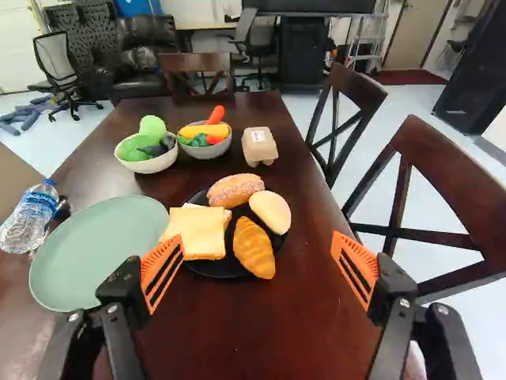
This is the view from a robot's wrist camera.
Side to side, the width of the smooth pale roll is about sixty-three millimetres.
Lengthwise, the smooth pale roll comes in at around one hundred four millimetres.
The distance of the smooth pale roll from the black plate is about one hundred fifty-two millimetres.
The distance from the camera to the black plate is three hundred forty-eight millimetres.
